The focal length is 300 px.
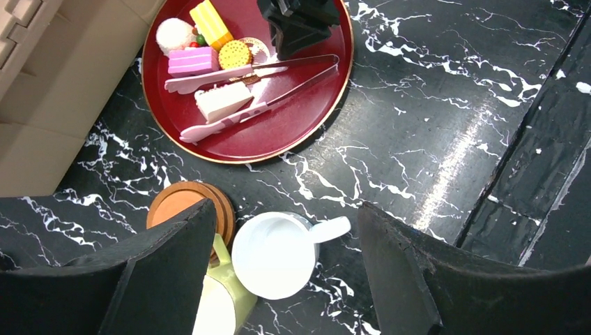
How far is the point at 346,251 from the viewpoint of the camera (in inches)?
14.96

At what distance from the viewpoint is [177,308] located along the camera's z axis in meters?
0.100

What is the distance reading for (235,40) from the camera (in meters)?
0.422

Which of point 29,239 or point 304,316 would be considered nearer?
point 304,316

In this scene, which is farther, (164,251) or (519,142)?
(519,142)

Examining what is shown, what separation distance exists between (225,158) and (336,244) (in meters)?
0.184

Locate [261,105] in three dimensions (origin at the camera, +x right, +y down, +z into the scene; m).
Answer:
(-0.039, -0.088, 0.405)

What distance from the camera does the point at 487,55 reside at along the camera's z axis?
1.225 ft

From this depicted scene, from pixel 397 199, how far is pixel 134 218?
369 millimetres

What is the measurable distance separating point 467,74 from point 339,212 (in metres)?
0.238

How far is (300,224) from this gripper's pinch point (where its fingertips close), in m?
0.162

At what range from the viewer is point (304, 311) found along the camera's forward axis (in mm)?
381

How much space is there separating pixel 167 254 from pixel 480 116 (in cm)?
39.8

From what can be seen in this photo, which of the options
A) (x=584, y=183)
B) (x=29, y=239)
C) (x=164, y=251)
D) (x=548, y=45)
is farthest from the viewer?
(x=29, y=239)

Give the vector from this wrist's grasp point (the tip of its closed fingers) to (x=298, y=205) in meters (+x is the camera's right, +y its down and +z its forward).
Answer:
(0.014, 0.028, 0.248)

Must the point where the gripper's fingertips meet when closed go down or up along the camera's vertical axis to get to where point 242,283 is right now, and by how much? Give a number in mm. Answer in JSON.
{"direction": "down", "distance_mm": 98}

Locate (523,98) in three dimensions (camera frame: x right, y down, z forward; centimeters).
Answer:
(28.3, -8.7, 36.0)

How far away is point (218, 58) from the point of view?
42.3 centimetres

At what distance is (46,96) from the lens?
0.370 meters

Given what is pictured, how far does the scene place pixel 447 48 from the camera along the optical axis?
1.258 ft

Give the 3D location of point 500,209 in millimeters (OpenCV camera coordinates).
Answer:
(249, 47, 354)

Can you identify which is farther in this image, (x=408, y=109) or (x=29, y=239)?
(x=29, y=239)

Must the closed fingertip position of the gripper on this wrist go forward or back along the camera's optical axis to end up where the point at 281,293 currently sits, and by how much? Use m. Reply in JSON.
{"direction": "forward", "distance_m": 0.152}

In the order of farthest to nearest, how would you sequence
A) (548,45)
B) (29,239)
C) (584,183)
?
1. (29,239)
2. (548,45)
3. (584,183)

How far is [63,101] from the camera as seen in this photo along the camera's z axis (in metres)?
0.393

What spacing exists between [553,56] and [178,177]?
1.663ft

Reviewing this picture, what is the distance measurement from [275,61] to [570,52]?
362mm
